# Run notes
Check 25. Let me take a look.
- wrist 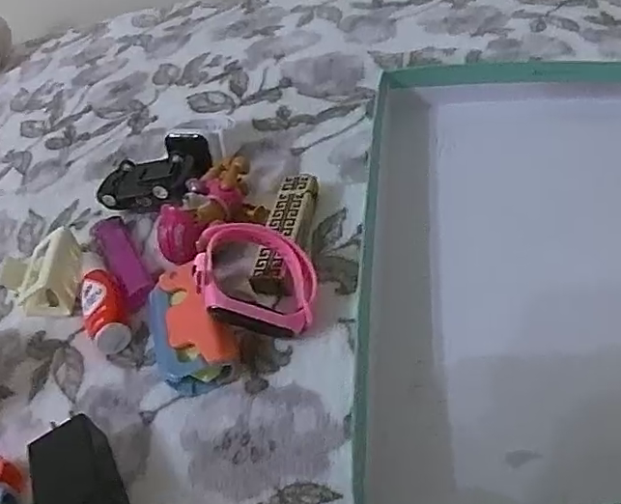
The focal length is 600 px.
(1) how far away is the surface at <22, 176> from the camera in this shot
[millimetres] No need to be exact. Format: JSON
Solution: {"value_mm": 486}
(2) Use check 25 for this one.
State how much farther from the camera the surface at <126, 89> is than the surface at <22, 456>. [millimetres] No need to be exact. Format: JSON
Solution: {"value_mm": 250}
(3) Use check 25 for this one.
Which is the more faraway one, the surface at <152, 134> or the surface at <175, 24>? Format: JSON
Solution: {"value": "surface at <175, 24>"}
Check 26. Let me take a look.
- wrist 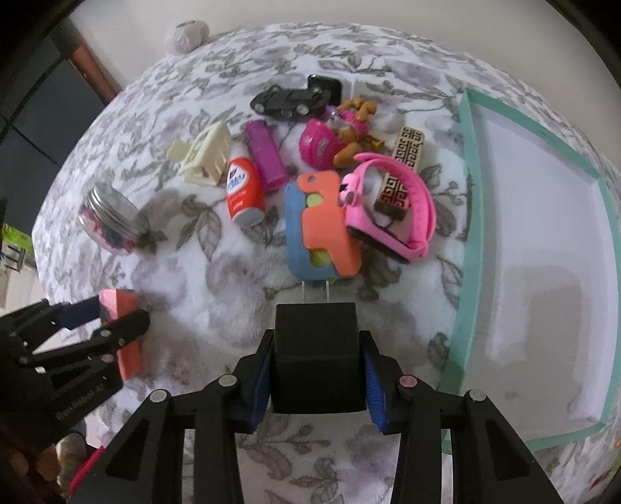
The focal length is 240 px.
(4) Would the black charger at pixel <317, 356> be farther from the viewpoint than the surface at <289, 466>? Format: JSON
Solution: {"value": false}
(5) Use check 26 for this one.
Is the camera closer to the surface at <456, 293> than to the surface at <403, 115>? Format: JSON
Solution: {"value": true}
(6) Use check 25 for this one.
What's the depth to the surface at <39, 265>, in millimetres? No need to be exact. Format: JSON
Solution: {"value_mm": 362}
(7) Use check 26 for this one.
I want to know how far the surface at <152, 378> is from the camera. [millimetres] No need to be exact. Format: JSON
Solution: {"value_mm": 140}
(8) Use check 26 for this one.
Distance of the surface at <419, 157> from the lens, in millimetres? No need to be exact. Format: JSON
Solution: {"value_mm": 145}
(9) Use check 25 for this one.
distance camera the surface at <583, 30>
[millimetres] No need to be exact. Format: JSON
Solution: {"value_mm": 443}
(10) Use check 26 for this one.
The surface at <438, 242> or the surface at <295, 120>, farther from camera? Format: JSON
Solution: {"value": "surface at <295, 120>"}
